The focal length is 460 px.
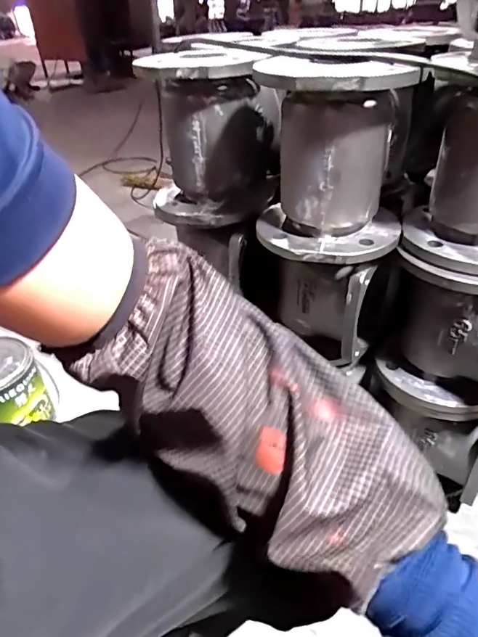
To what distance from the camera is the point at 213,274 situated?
274 mm

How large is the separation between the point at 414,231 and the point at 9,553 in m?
0.504

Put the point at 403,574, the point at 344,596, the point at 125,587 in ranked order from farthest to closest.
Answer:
the point at 344,596 → the point at 125,587 → the point at 403,574

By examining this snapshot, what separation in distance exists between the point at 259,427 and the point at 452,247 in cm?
37.5

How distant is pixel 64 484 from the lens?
303 millimetres

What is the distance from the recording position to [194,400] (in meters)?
0.242

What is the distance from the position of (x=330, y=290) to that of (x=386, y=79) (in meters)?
0.259

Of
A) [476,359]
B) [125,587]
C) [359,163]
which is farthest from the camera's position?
[476,359]

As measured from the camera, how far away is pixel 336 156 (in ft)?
1.604

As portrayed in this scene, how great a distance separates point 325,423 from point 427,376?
1.355 ft

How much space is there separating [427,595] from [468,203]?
41.2 cm

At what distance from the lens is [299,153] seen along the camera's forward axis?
521mm

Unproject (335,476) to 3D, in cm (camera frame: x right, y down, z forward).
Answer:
(5.1, 8.4, 24.6)

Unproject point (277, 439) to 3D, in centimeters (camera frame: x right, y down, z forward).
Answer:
(2.1, 6.5, 24.9)

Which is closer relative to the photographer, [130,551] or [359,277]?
[130,551]

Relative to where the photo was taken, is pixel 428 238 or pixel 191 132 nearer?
pixel 428 238

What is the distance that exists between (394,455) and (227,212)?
0.450 meters

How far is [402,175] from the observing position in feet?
2.437

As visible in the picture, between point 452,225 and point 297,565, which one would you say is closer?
point 297,565

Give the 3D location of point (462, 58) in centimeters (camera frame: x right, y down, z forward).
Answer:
(22.3, -26.0, 46.1)

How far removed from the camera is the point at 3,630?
0.852 ft

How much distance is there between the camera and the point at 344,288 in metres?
0.581

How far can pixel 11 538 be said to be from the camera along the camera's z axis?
28.5cm
